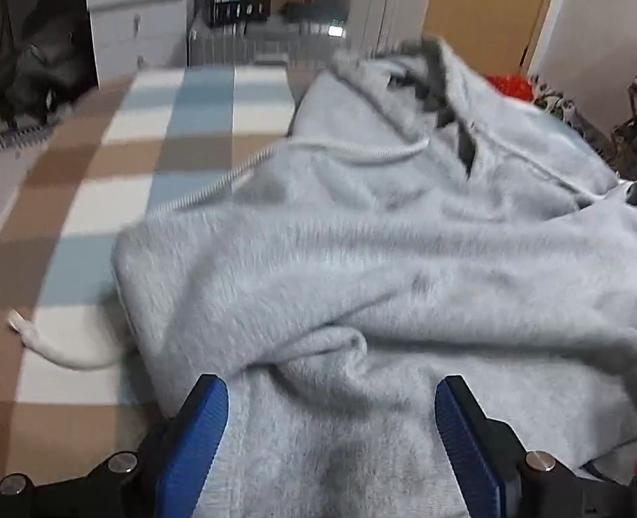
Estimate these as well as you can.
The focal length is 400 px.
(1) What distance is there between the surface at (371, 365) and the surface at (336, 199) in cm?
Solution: 12.0 cm
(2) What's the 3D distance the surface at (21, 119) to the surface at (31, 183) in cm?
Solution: 144.3 cm
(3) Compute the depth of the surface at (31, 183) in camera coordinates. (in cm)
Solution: 24.5 cm
